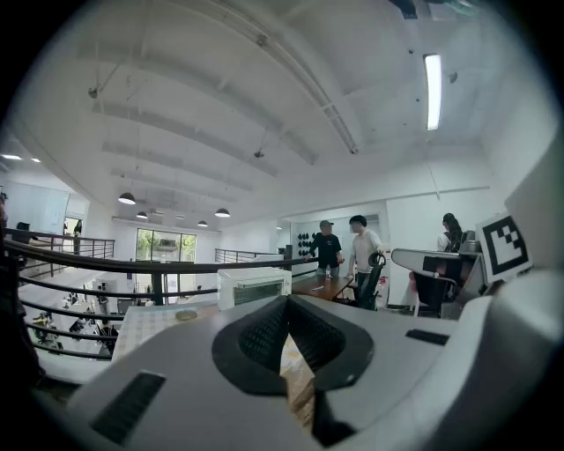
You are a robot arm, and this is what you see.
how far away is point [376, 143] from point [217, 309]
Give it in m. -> 3.78 m.
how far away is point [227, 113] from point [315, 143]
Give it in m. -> 1.98 m.
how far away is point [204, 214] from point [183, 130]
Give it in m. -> 4.58 m.
